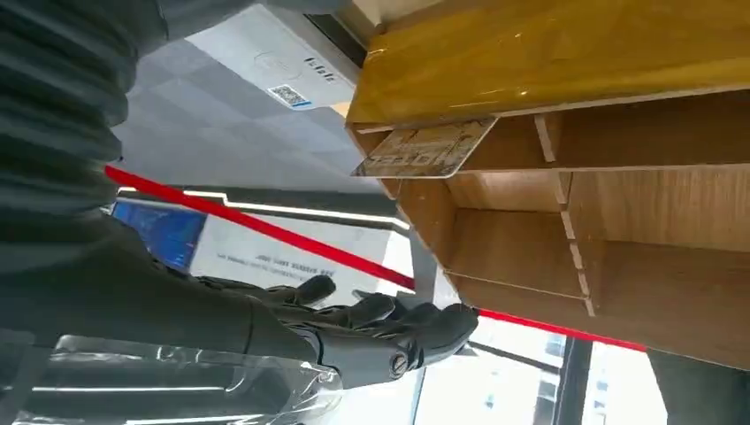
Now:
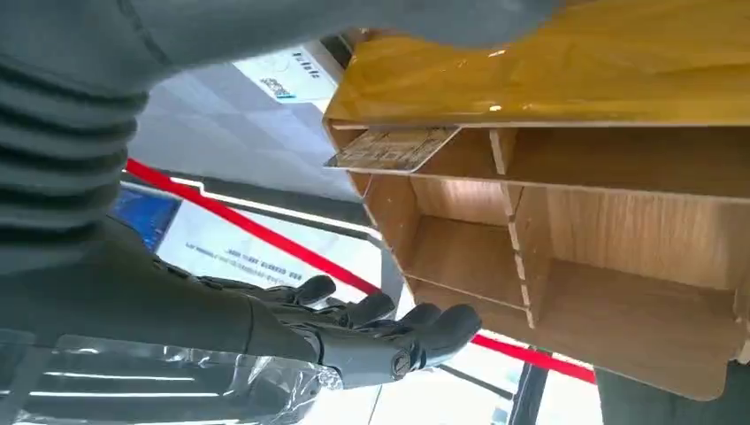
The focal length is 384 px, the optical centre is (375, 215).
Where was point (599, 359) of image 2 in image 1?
[671, 344]
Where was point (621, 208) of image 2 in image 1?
[685, 182]
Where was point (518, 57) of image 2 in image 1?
[560, 27]
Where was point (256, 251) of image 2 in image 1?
[285, 254]
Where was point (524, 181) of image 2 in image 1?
[578, 168]
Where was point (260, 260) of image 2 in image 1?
[290, 262]
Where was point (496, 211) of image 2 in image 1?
[541, 197]
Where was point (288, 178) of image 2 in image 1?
[307, 178]
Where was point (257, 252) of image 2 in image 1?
[286, 255]
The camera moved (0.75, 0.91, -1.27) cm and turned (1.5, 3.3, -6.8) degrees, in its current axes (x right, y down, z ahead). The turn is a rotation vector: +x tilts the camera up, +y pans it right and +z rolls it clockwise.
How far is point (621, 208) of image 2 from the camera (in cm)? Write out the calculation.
In image 1: (685, 182)
Lens distortion: small
Corrected for the turn = (685, 182) rotated by (-1.5, -3.3, 6.8) degrees = (651, 227)
Parallax in x = 651 - 621 = 30 px
Pixels from centre = 651 - 375 = 276 px
Depth = (focal length * move right - pixels from centre * move ahead) / parallax = (384 * 0.75 - 276 * (-1.27)) / 30 = (288 - (-350.52)) / 30 = 638.52 / 30 = 21.3 cm
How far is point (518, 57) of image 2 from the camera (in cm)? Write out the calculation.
In image 1: (560, 27)
Lens distortion: small
Corrected for the turn = (560, 27) rotated by (-1.5, -3.3, 6.8) degrees = (551, 65)
Parallax in x = 551 - 518 = 33 px
Pixels from centre = 551 - 375 = 176 px
Depth = (focal length * move right - pixels from centre * move ahead) / parallax = (384 * 0.75 - 176 * (-1.27)) / 33 = (288 - (-223.52)) / 33 = 511.52 / 33 = 15.5 cm
